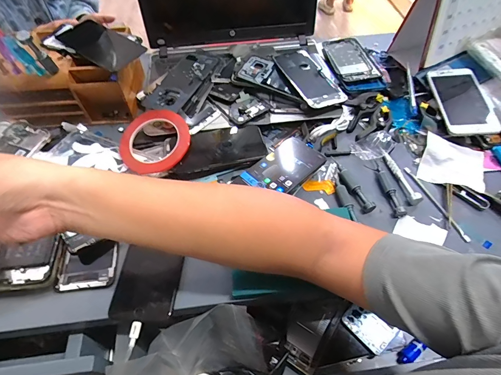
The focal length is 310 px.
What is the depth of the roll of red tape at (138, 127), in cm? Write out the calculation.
Opposite edges: (119, 142), (190, 142)
Physical size: about 11.1 cm
Size in pixels = 190 - 119 = 71 px
Depth = focal length * physical size / size in pixels = 310 * 11.1 / 71 = 48.5 cm
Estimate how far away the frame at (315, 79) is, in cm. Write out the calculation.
Opposite edges: (284, 52), (332, 105)
Physical size: about 12.8 cm
Size in pixels = sqrt((332 - 284)^2 + (105 - 52)^2) = 72 px
Depth = focal length * physical size / size in pixels = 310 * 12.8 / 72 = 55.1 cm
